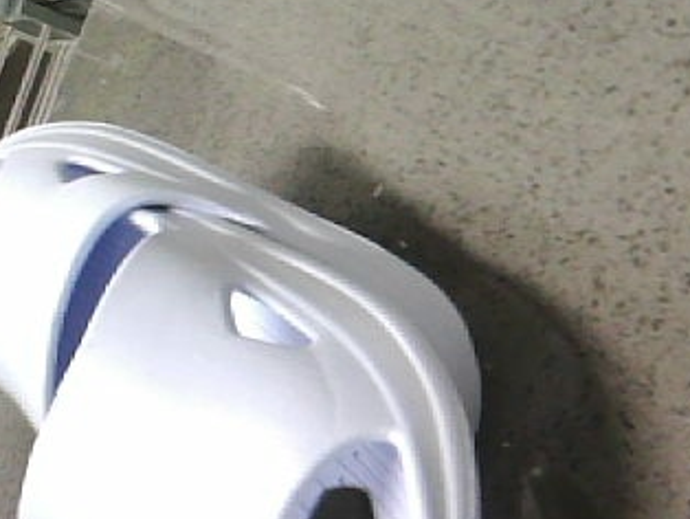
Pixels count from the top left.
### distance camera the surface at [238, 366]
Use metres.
Approximately 0.262 m.

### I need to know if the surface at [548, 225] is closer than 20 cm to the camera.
No.

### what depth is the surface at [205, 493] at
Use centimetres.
Approximately 25.7 cm.

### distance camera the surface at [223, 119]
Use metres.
Approximately 0.552 m.

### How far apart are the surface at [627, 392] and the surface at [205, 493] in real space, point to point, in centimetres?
Approximately 10.4 cm.

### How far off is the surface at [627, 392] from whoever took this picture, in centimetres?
Approximately 25.8 cm.

